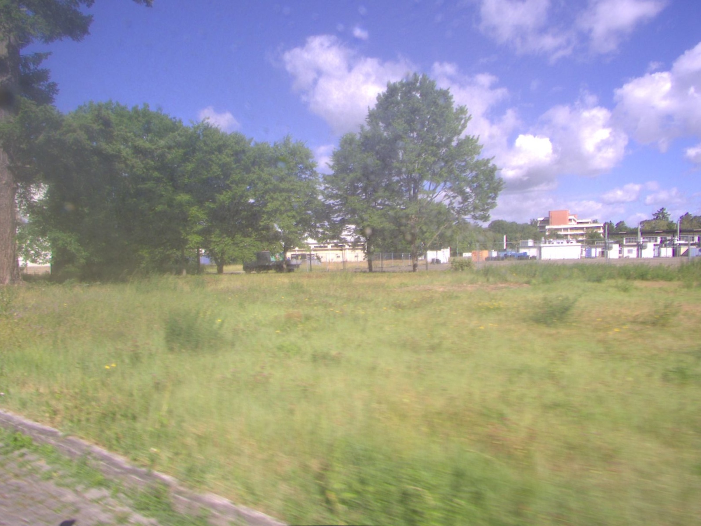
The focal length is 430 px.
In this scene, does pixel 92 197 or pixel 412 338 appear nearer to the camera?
pixel 412 338

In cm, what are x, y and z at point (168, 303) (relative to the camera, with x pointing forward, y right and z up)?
(1031, -447, -95)

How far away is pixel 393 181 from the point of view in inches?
1013

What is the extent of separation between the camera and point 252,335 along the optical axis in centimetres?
717

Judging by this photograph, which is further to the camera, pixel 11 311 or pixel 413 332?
pixel 11 311

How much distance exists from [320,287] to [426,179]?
10.1m

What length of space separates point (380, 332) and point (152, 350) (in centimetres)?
384

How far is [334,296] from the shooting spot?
1321cm

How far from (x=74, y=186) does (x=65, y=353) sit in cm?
1891

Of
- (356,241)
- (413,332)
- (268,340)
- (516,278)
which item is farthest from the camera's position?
(356,241)

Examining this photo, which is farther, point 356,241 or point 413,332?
point 356,241

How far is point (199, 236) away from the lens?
29.4 metres

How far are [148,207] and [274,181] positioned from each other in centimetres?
844

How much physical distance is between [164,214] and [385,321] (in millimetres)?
25356

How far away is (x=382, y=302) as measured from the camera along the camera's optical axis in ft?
41.2

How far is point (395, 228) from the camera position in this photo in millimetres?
23142

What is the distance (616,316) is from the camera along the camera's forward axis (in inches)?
388

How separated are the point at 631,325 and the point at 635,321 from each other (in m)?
0.86

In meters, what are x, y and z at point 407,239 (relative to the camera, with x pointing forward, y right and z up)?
(29.29, 3.83, 1.56)

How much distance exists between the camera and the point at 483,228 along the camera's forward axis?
963 inches

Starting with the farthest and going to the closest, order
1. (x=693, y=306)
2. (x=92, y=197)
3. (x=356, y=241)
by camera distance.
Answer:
(x=356, y=241), (x=92, y=197), (x=693, y=306)

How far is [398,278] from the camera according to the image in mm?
22796

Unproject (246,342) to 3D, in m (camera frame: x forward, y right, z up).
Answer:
(6.91, -1.70, -1.24)
